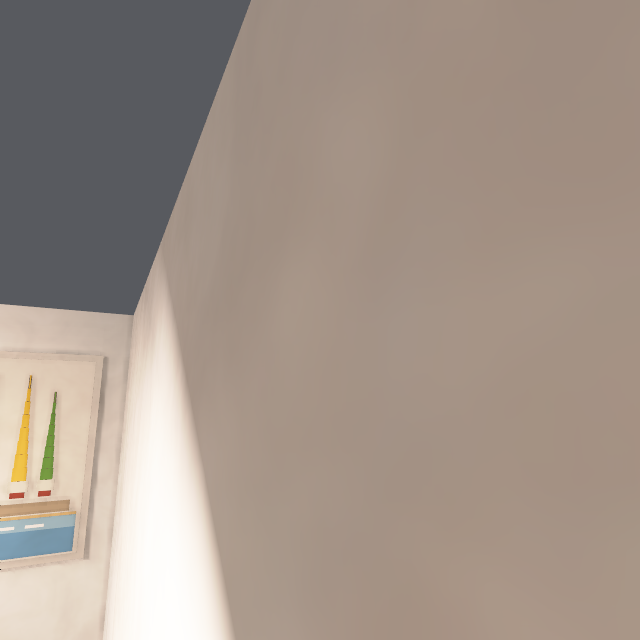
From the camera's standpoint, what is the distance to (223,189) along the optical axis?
0.40 metres

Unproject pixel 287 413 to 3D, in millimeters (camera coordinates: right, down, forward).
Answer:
(-16, 46, 202)

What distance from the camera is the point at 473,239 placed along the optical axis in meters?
0.10

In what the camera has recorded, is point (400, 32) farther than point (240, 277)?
No

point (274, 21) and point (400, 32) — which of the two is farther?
point (274, 21)

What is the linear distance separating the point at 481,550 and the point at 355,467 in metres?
0.06

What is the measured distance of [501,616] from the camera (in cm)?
8.6

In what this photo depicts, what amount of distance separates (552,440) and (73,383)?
3728mm

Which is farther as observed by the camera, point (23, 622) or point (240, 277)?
point (23, 622)

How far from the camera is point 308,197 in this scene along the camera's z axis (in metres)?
0.20

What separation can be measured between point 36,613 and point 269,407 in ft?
13.48

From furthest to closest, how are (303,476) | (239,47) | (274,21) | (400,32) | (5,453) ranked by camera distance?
(5,453) → (239,47) → (274,21) → (303,476) → (400,32)

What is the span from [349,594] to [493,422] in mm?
88

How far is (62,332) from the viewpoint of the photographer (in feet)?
10.68

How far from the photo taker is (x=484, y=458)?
0.09m

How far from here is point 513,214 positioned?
9.2 centimetres

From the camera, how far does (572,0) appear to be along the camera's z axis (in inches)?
3.30

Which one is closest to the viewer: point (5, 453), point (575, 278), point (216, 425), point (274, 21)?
point (575, 278)

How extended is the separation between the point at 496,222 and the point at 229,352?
0.26 meters

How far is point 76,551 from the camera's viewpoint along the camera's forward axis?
3144 millimetres

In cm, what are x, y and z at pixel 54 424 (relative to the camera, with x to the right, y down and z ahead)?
(-201.6, 79.3, 312.7)

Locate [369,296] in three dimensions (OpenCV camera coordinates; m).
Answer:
(0.017, -0.008, 0.144)

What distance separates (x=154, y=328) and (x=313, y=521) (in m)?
1.02
